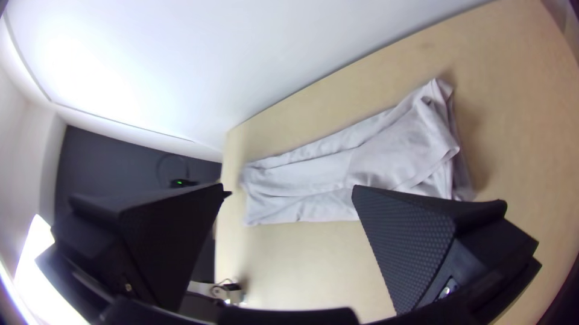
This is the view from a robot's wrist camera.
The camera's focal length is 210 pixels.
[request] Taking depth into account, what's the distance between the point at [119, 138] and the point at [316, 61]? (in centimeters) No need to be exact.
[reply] 174 centimeters
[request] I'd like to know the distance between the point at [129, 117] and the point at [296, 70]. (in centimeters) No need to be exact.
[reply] 94 centimeters
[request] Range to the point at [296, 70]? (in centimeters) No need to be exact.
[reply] 53 centimeters
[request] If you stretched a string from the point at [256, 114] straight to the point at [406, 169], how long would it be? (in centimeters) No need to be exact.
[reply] 61 centimeters
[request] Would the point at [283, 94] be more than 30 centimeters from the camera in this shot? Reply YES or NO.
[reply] YES
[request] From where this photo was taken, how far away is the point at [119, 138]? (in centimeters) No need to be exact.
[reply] 134 centimeters
